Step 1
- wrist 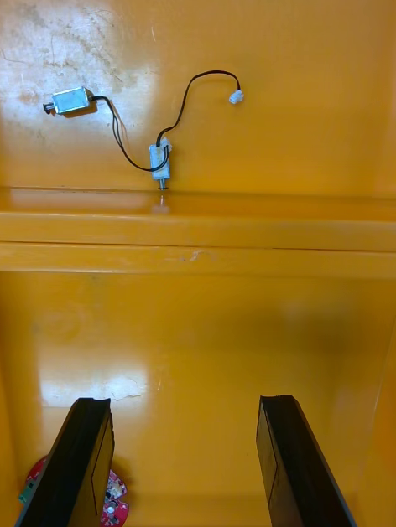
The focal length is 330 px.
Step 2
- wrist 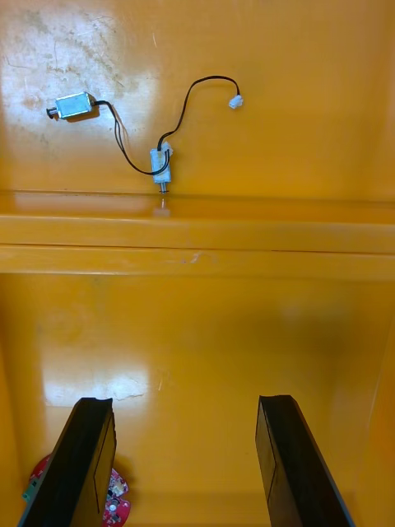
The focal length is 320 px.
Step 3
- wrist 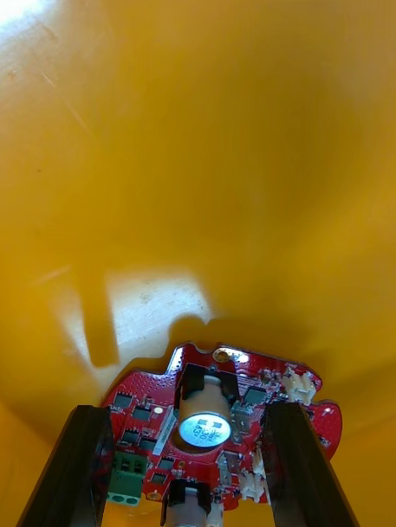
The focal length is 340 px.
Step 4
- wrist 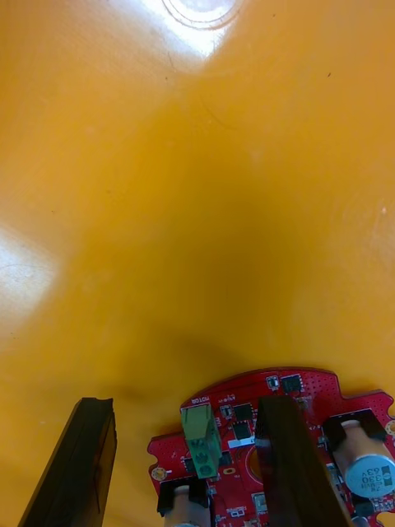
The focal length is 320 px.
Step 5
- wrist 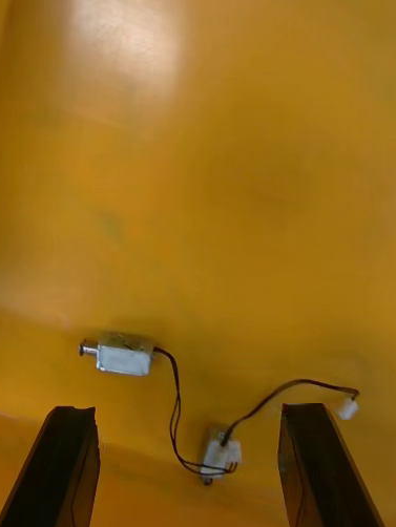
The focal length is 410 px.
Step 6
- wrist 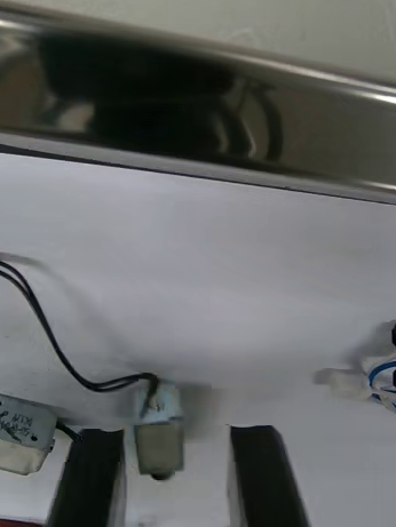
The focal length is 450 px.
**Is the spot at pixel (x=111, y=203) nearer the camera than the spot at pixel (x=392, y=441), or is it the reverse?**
spot at pixel (x=111, y=203)

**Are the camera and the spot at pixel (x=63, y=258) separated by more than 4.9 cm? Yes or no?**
yes

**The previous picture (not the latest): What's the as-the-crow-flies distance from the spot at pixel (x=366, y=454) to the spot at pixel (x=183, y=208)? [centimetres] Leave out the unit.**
14.6

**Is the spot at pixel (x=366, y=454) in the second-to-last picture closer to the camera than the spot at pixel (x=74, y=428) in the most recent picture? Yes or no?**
no

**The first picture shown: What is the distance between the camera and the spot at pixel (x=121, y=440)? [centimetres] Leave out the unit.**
27.7

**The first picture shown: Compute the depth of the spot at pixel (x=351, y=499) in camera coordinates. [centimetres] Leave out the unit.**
30.6

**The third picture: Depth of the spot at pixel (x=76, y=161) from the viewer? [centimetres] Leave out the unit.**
8.0

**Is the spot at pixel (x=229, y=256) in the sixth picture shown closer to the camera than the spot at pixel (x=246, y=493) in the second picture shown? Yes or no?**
yes

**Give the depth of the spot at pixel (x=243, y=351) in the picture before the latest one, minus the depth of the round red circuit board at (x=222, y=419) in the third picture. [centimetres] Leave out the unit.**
7.8

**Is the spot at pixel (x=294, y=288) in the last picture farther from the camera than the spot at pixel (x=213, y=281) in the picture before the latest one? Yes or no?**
no

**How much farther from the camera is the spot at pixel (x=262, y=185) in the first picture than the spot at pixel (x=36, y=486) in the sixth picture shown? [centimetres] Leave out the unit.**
9.3

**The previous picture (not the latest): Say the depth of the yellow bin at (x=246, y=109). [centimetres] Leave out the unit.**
13.9

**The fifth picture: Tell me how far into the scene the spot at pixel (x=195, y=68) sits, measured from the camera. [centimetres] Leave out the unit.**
13.3

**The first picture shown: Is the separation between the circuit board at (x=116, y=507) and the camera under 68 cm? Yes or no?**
yes

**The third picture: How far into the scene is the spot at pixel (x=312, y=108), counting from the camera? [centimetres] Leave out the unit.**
8.2

